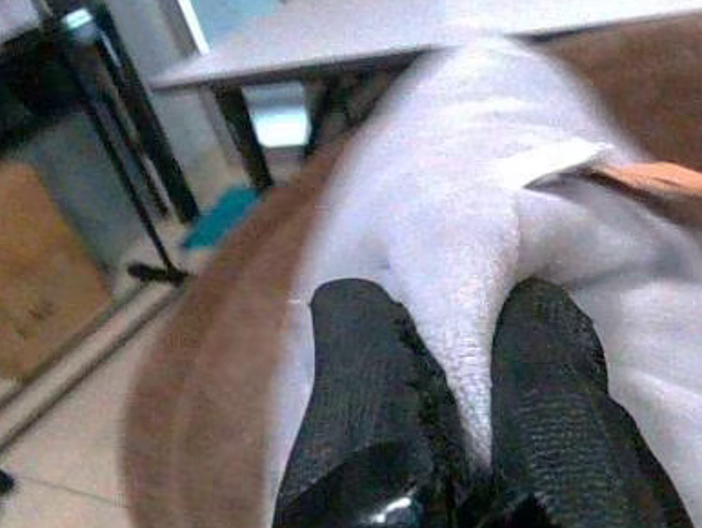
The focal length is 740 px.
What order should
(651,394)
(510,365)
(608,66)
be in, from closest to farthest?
(510,365) → (651,394) → (608,66)

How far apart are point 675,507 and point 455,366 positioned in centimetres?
2.2

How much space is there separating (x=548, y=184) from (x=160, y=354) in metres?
0.54

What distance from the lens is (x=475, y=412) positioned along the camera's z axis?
0.215 feet

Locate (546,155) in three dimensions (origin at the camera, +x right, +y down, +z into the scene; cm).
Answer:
(3.3, -1.8, 12.0)

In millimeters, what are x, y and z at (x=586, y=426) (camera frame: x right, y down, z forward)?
(20, 14, 61)

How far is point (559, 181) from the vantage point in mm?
114

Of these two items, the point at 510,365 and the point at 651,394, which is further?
the point at 651,394

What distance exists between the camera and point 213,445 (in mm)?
578

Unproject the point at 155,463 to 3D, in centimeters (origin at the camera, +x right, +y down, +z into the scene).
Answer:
(-15.2, 15.6, 59.1)

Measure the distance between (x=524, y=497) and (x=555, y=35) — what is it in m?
0.65

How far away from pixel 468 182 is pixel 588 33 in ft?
1.83

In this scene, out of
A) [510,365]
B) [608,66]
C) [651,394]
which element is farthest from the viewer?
[608,66]

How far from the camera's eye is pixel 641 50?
537 mm

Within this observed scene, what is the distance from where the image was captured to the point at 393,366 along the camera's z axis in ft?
0.22

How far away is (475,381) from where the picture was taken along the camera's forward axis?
2.65 inches

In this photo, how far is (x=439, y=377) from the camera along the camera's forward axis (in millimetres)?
67

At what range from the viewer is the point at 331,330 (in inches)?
2.91

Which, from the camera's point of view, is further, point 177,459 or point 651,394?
point 177,459

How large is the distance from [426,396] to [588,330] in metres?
0.02

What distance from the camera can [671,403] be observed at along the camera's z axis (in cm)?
10.6

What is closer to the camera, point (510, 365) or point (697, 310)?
point (510, 365)

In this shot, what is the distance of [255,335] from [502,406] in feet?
1.74
